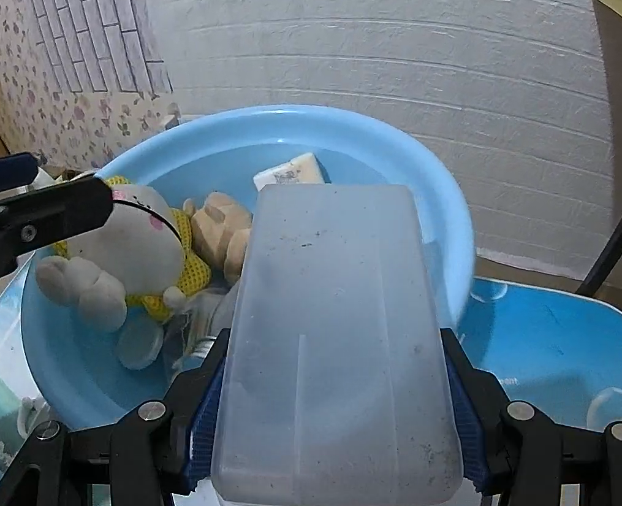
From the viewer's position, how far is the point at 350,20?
563 millimetres

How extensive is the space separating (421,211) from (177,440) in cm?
17.1

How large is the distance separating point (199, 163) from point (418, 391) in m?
0.248

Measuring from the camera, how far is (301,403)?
0.286 ft

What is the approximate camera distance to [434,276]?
155 millimetres

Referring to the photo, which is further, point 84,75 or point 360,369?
point 84,75

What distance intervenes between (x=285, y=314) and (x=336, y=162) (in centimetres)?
18.1

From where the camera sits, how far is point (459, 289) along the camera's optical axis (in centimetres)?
14.2

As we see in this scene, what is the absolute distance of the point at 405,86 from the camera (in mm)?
618

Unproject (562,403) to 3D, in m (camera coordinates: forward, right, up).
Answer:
(0.183, 0.155, -0.096)

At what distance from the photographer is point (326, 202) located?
0.437 feet

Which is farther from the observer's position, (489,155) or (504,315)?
(489,155)

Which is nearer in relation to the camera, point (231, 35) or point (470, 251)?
point (470, 251)

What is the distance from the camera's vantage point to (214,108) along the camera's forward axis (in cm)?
84.1

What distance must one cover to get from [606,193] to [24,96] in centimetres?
198.4

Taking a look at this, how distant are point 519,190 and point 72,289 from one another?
2.473 feet

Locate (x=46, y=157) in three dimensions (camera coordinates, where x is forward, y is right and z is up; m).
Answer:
(1.437, -1.274, 0.441)

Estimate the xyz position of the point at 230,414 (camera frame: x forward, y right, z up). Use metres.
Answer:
(0.085, -0.020, -0.040)

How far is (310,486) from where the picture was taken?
0.242ft

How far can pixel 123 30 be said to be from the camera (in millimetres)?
753

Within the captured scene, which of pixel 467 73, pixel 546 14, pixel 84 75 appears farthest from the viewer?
pixel 84 75

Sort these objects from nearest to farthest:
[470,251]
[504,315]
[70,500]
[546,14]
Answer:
1. [70,500]
2. [470,251]
3. [504,315]
4. [546,14]

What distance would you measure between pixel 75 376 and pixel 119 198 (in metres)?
0.100
